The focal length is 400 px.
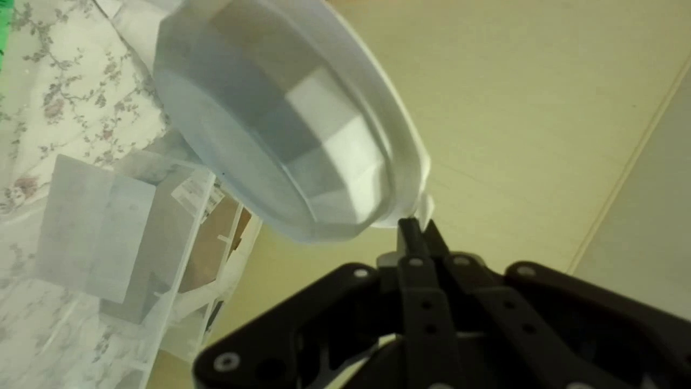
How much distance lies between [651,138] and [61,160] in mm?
1345

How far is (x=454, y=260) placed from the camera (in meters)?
0.129

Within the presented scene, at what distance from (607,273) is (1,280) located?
1.434 metres

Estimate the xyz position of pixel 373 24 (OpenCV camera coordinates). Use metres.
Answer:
(0.070, -0.483, 1.108)

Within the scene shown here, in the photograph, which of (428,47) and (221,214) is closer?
(221,214)

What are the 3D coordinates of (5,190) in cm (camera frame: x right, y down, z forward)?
(-44.7, -0.8, 51.6)

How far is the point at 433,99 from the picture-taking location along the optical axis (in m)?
1.148

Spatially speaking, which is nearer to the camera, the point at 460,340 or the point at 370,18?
the point at 460,340

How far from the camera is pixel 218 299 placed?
1.126 meters

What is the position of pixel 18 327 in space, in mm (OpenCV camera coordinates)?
(-562, 222, 674)

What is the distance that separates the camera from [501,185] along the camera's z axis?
1.195 metres

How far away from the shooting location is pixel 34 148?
0.533 metres

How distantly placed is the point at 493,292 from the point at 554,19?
119.9cm

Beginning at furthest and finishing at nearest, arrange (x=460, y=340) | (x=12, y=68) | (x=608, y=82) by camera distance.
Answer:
(x=608, y=82), (x=12, y=68), (x=460, y=340)

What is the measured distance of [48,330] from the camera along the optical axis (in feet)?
2.560

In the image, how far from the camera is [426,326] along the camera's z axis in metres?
0.091

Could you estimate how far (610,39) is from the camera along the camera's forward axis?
1.062 metres

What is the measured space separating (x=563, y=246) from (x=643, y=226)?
21.2 centimetres

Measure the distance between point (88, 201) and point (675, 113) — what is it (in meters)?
1.352

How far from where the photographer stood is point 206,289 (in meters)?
0.981

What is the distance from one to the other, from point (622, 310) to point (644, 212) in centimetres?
128.6

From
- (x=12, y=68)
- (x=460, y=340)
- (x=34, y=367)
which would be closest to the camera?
(x=460, y=340)

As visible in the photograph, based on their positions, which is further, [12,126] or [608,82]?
[608,82]
